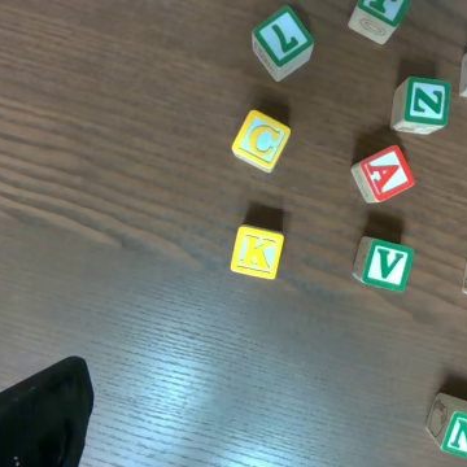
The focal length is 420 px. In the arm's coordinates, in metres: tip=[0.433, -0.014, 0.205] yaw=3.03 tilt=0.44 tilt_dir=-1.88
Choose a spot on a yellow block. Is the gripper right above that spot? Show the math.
Yellow block: at (257, 251)
Where the gripper would land: (264, 279)
Error right in the picture ≈ -0.005 m
Error up in the picture ≈ 0.019 m
Picture right, in the arm's axes = (cos(yaw), sin(yaw)) = (cos(3.03), sin(3.03)) = (-0.994, 0.111)
Picture up, in the arm's axes = (-sin(yaw), cos(yaw)) = (-0.111, -0.994)
Move = error right * picture right + error up * picture up = -0.005 * (-0.994, 0.111) + 0.019 * (-0.111, -0.994) = (0.003, -0.019) m
Goal = tip + move = (0.433, -0.014) + (0.003, -0.019) = (0.436, -0.033) m
Distance to move = sqrt(0.003^2 + (-0.019)^2) = 0.019 m
Lined up (within 0.02 m)? 0.019 < 0.02, so yes
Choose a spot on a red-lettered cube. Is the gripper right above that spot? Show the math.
Red-lettered cube: at (382, 174)
Where the gripper would land: (264, 279)
Error right in the picture ≈ 0.076 m
Error up in the picture ≈ 0.070 m
Picture right, in the arm's axes = (cos(yaw), sin(yaw)) = (cos(3.03), sin(3.03)) = (-0.994, 0.111)
Picture up, in the arm's axes = (-sin(yaw), cos(yaw)) = (-0.111, -0.994)
Move = error right * picture right + error up * picture up = 0.076 * (-0.994, 0.111) + 0.070 * (-0.111, -0.994) = (-0.083, -0.061) m
Goal = tip + move = (0.433, -0.014) + (-0.083, -0.061) = (0.350, -0.075) m
Distance to move = sqrt((-0.083)^2 + (-0.061)^2) = 0.103 m
Lined up (within 0.02 m)? 0.103 >= 0.02, so no
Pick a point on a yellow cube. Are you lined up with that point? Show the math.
Yellow cube: at (263, 135)
Where the gripper would land: (264, 279)
Error right in the picture ≈ -0.001 m
Error up in the picture ≈ 0.093 m
Picture right, in the arm's axes = (cos(yaw), sin(yaw)) = (cos(3.03), sin(3.03)) = (-0.994, 0.111)
Picture up, in the arm's axes = (-sin(yaw), cos(yaw)) = (-0.111, -0.994)
Move = error right * picture right + error up * picture up = -0.001 * (-0.994, 0.111) + 0.093 * (-0.111, -0.994) = (-0.009, -0.093) m
Goal = tip + move = (0.433, -0.014) + (-0.009, -0.093) = (0.424, -0.107) m
Distance to move = sqrt((-0.009)^2 + (-0.093)^2) = 0.093 m
Lined up (within 0.02 m)? 0.093 >= 0.02, so no
